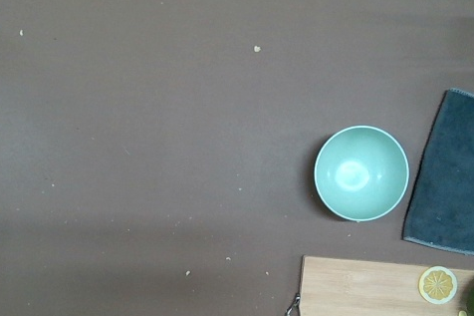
Want the wooden cutting board at pixel (370,303) closer to the image centre? Push it from which side, left or right?
Answer: right
If the camera had to face away from the wooden cutting board at pixel (370,303), which way would it rotate, left or right?
Answer: left
